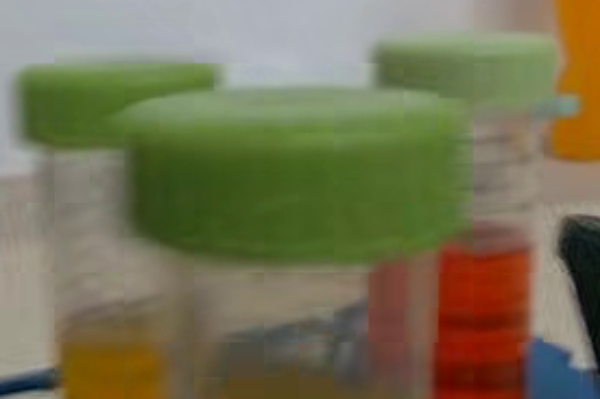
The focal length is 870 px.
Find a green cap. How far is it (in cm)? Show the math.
Position in the image: (337, 177)
Edges: (129, 176), (461, 176)
Size in the image = 461 - 129 = 332 px
Real size ≈ 2.8 cm
Distance from the camera = focal length * real size / size in the image = 870 * 2.8 / 332 = 7.3 cm
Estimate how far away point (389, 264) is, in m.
0.07
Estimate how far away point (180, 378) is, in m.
0.08
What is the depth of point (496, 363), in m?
0.16
